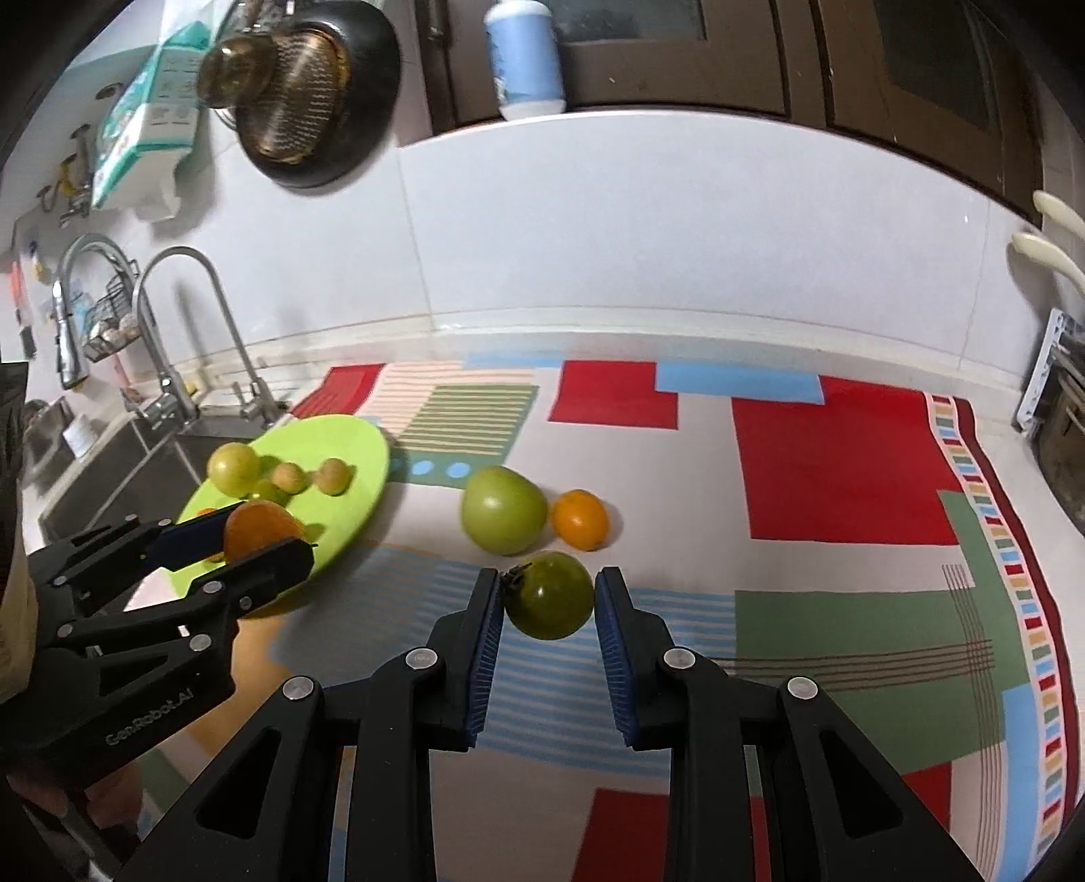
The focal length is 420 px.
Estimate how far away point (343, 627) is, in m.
0.210
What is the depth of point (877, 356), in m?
0.304
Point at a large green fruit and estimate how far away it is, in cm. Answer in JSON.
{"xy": [504, 507], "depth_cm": 21.7}
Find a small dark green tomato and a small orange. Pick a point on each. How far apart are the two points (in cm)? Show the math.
Small dark green tomato: pixel (548, 595), depth ≈ 11.1 cm
Small orange: pixel (578, 518), depth ≈ 22.8 cm
Gap across the image ≈ 1.8 cm
Depth gap = 22.8 − 11.1 = 11.7 cm
Straight-line distance = √(gap across the image² + depth gap²) = √(1.8² + 11.7²) = 11.8 cm
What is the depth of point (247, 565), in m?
0.116
